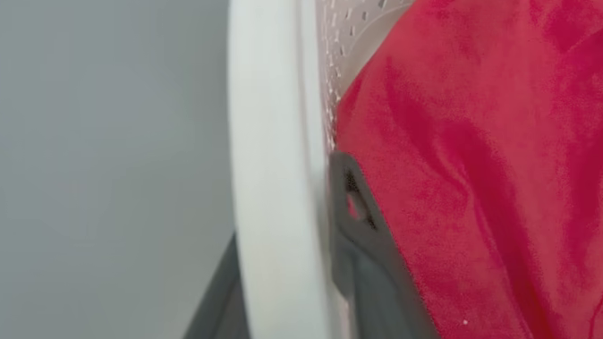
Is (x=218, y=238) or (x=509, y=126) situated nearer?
(x=509, y=126)

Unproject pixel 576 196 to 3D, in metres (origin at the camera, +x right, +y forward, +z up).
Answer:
(0.090, 0.142, -0.009)

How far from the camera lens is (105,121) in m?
0.209

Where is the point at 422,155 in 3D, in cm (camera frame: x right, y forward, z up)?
(4.3, 15.4, 0.5)

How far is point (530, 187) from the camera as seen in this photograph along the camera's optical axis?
0.469 feet

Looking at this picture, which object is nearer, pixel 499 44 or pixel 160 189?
pixel 499 44

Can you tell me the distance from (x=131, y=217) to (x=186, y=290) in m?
0.043

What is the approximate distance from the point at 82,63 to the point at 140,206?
77 mm

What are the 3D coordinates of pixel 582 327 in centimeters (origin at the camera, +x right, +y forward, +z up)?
(9.6, 15.0, -5.4)

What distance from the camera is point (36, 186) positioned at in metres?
0.208

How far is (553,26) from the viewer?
137 mm

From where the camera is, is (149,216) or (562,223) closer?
(562,223)

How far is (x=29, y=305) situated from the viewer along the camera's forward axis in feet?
0.674

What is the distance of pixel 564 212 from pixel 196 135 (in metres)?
0.155

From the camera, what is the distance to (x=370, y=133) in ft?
0.522

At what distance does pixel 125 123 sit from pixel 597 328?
0.686 feet

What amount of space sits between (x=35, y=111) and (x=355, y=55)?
0.515 feet

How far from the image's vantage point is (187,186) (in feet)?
0.682

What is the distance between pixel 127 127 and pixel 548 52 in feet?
0.587

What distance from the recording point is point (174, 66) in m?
0.210

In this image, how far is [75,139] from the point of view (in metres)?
0.209
